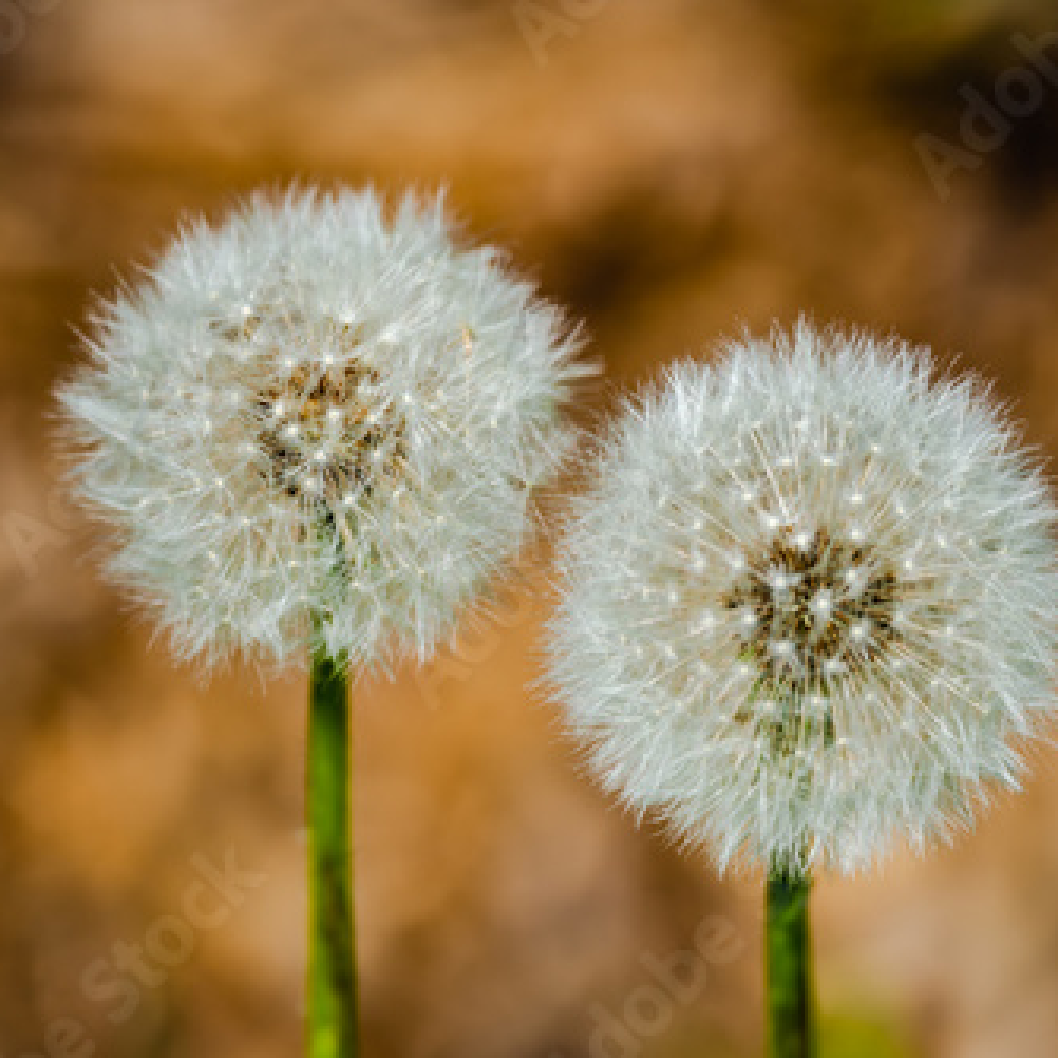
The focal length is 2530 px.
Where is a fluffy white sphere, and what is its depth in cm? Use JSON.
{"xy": [815, 606], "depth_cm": 19.9}
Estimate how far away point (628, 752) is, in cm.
20.6
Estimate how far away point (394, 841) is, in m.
0.280
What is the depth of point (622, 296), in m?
0.282
